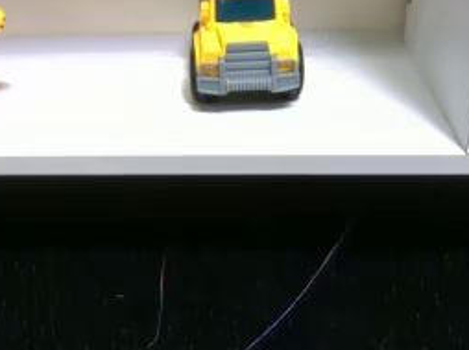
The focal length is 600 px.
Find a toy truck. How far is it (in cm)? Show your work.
Position in the image: (248, 50)
Endpoints: (194, 26), (292, 26)
Apparent span = 292 - 194 = 98 px
Actual span ≈ 5.4 cm
Depth = focal length * actual span / apparent span = 600 * 5.4 / 98 = 33.1 cm
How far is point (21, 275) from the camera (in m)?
0.38
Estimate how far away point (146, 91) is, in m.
0.36
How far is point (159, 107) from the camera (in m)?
0.34
